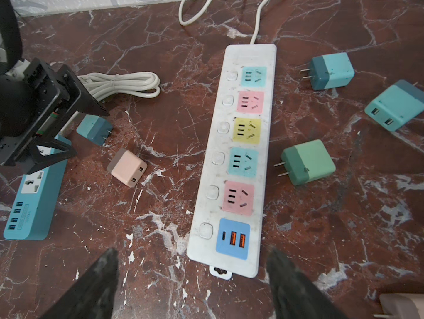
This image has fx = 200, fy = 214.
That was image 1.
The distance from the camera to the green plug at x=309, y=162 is 9.3 inches.
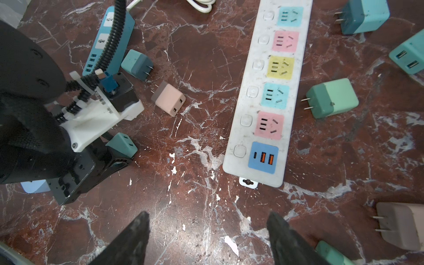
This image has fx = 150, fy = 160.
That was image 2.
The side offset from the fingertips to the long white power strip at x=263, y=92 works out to 3.4 inches right.
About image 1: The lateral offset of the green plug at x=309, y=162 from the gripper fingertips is 5.7 inches right.
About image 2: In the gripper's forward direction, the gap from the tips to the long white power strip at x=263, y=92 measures 6.2 inches.
